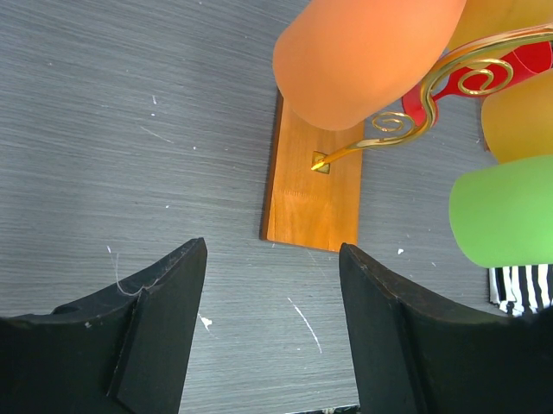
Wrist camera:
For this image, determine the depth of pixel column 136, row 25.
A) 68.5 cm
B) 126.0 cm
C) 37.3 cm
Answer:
C) 37.3 cm
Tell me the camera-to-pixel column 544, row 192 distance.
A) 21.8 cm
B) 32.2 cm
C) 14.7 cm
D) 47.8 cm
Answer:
A) 21.8 cm
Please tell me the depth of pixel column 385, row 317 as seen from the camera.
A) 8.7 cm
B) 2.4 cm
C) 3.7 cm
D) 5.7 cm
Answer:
A) 8.7 cm
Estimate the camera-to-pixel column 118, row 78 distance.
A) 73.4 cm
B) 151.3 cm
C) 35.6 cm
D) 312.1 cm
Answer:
C) 35.6 cm
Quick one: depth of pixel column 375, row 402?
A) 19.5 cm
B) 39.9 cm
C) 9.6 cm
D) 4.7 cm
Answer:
C) 9.6 cm
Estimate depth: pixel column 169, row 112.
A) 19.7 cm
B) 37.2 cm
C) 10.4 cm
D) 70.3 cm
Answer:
B) 37.2 cm
